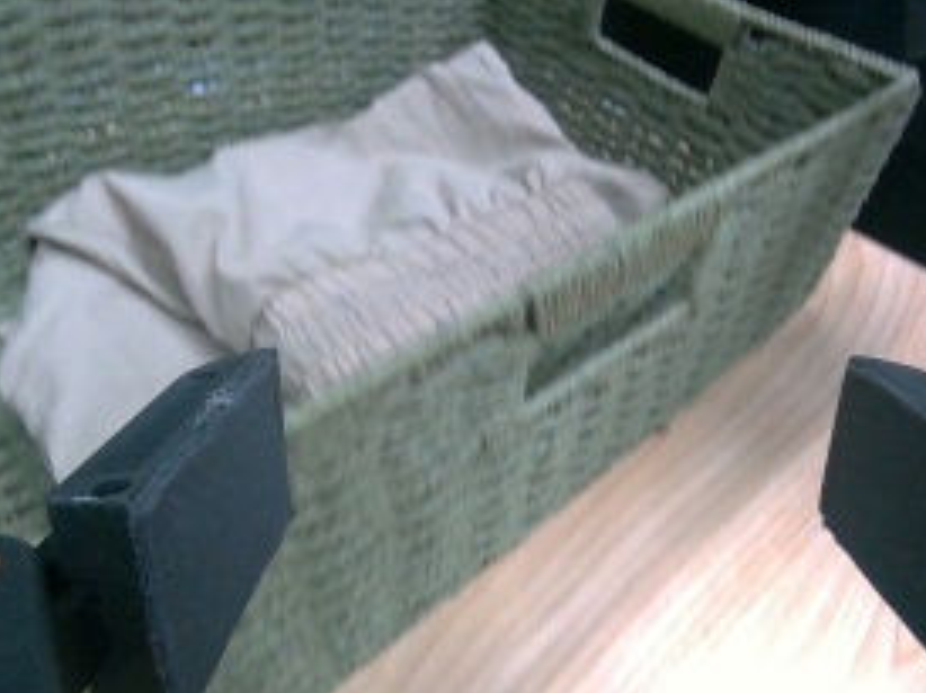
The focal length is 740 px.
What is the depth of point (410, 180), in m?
0.35
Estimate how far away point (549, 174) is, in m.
0.35
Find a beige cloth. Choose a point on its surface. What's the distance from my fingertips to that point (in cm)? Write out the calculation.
Where the fingertips would meet: at (552, 424), depth ≈ 11.4 cm
Beige cloth: at (376, 211), depth ≈ 34.9 cm
Forward = object depth − fingertip depth = 34.9 − 11.4 = 23.5 cm
Right of the fingertips ≈ -6.4 cm
Down from the fingertips ≈ -8.6 cm
Straight-line distance = √(forward² + right² + down²) = √(23.5² + (-6.4)² + (-8.6)²) = 25.8 cm
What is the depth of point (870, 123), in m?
0.28
